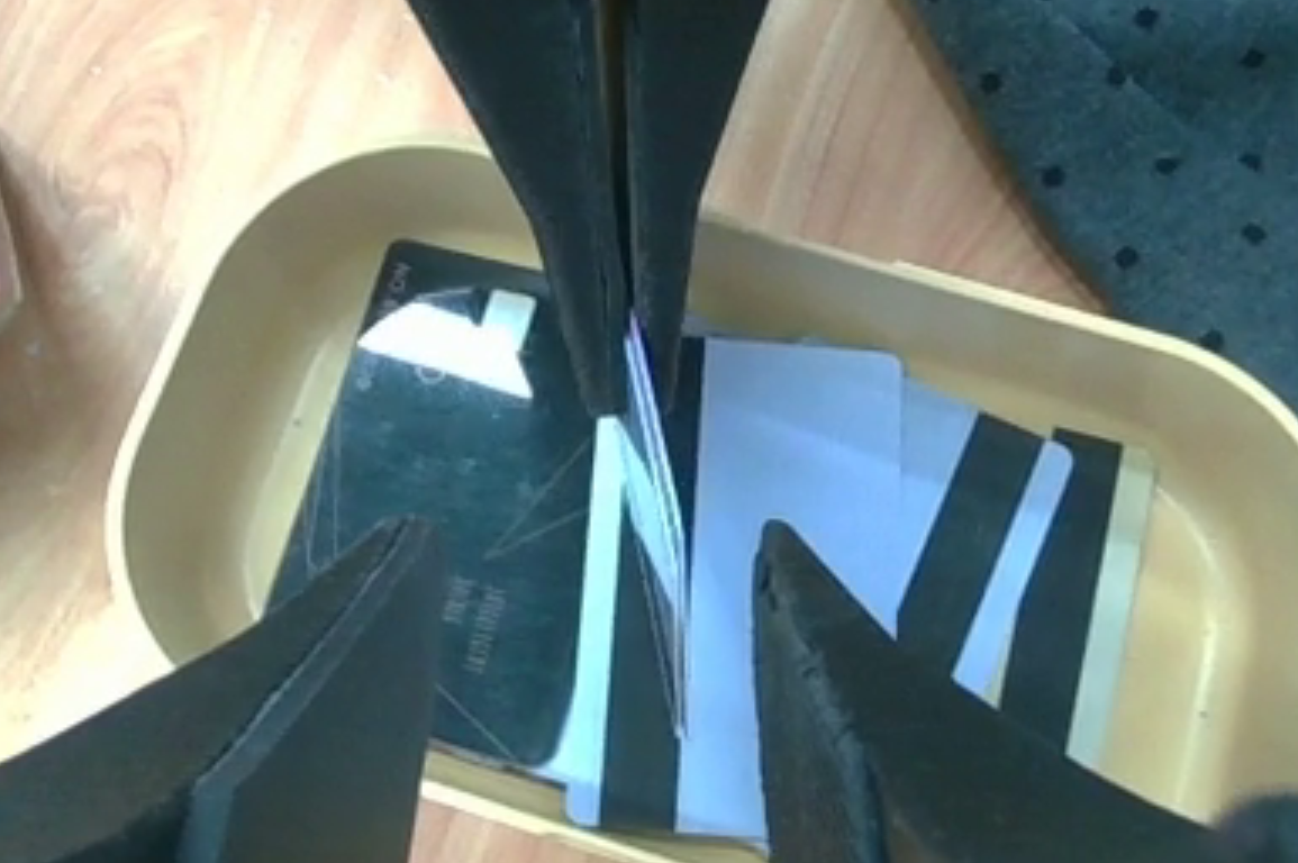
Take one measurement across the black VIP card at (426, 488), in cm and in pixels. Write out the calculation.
Actual span ≈ 5.0 cm
Edge pixels: (321, 453), (584, 541)
Span in pixels = √((584 − 321)² + (541 − 453)²) = 277 px
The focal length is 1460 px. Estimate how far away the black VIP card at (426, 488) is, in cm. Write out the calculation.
Depth = focal length × actual span / span in pixels = 1460 × 5.0 / 277 = 26.4 cm
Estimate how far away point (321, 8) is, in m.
0.299
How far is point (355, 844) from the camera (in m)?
0.107
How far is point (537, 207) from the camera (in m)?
0.167
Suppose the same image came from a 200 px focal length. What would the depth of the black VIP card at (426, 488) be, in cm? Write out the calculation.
Depth = focal length × actual span / span in pixels = 200 × 5.0 / 277 = 3.6 cm
